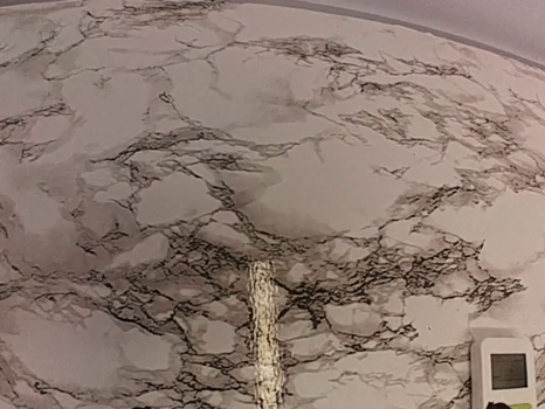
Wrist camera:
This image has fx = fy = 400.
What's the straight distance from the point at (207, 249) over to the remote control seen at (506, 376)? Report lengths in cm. 23.2cm.
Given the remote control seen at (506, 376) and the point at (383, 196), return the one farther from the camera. The point at (383, 196).
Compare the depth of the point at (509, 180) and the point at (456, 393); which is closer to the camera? The point at (456, 393).
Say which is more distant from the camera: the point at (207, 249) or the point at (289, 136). The point at (289, 136).
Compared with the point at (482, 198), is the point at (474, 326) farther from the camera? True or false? False.
